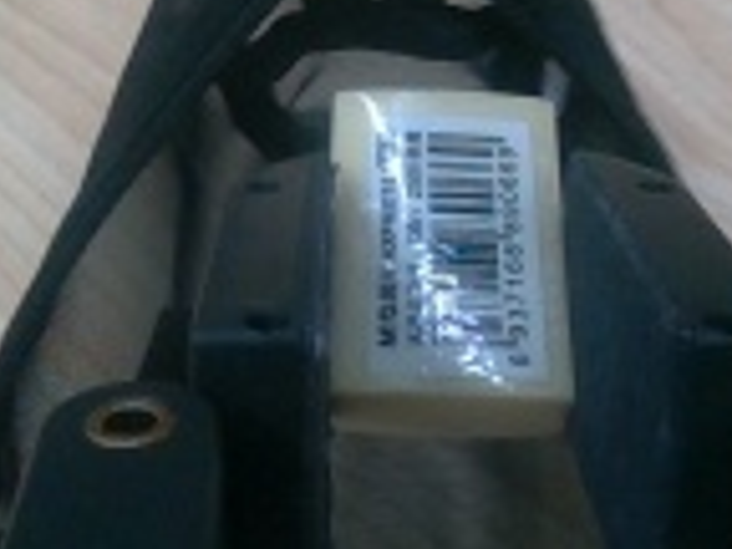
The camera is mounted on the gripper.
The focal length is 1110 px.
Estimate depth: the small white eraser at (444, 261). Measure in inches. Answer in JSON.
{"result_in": 4}
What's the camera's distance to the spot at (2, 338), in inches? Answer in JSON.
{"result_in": 8}
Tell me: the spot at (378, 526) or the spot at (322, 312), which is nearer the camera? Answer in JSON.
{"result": "spot at (322, 312)"}
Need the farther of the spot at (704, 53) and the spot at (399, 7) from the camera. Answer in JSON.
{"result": "spot at (704, 53)"}
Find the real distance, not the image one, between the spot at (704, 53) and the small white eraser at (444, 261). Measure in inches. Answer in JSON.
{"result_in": 6}
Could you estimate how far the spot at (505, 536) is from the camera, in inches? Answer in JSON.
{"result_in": 8}
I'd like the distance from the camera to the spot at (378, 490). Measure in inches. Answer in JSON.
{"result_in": 8}
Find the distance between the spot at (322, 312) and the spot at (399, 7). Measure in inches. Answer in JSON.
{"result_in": 5}
